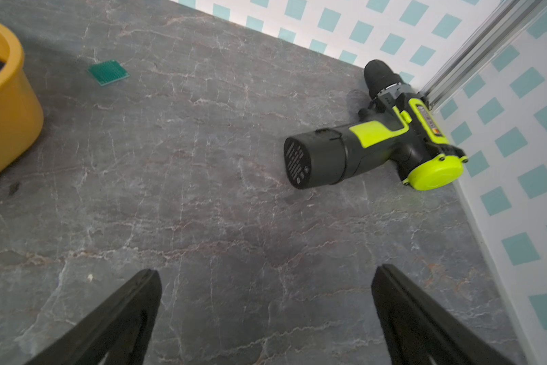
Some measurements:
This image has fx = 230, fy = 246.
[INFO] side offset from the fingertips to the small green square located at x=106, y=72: 6.8 inches left
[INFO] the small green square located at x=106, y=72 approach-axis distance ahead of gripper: 7.6 inches
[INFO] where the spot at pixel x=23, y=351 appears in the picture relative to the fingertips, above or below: below
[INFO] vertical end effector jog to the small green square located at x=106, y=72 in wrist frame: 2.1 inches up
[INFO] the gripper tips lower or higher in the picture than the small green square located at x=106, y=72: lower
